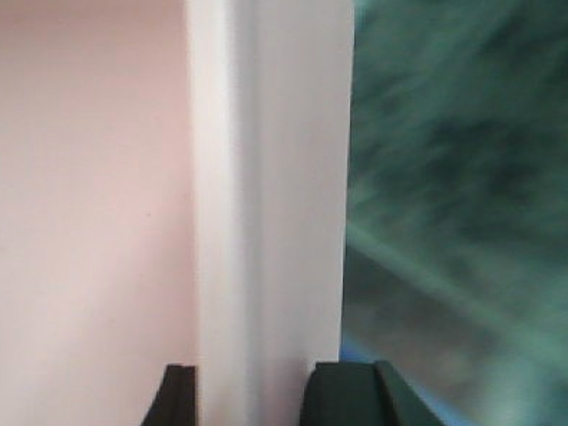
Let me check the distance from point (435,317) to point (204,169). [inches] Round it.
They're about 10 in apart.
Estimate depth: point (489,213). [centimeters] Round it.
I'd estimate 33 cm.
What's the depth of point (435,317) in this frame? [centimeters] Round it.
Somewhere near 32 cm.
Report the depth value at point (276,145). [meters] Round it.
It's 0.11 m away.
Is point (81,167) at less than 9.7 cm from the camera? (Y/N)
N.
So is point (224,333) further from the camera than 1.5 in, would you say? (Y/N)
Y.
